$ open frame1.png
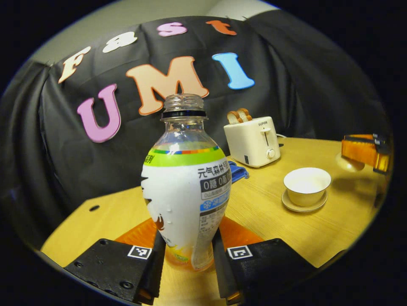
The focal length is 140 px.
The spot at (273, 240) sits 6 centimeters from the camera.
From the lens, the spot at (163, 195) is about 7 centimeters away.
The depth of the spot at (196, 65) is 57 centimeters.
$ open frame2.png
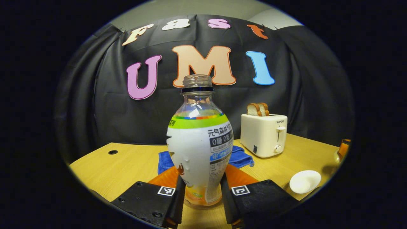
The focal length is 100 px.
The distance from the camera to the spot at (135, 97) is 49 centimeters.
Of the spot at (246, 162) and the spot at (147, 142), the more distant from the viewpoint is the spot at (147, 142).
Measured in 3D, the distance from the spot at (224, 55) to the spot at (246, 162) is 62 centimeters.
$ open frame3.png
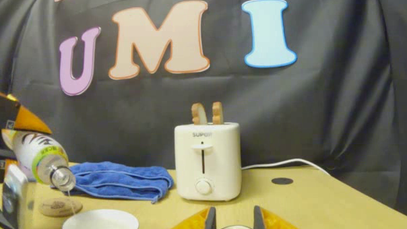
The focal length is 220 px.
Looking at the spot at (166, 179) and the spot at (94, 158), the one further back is the spot at (94, 158).
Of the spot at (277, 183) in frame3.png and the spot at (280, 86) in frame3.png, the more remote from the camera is the spot at (280, 86) in frame3.png.
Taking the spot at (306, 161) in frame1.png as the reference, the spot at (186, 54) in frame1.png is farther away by 20 centimeters.
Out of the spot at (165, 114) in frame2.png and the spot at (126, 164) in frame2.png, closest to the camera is the spot at (126, 164) in frame2.png.
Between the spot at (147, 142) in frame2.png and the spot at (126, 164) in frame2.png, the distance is 27 centimeters.
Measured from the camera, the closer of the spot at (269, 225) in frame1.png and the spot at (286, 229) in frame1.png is the spot at (286, 229) in frame1.png.
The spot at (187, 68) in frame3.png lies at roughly 77 centimeters from the camera.
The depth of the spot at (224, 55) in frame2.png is 50 centimeters.
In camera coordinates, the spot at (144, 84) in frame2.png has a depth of 49 centimeters.
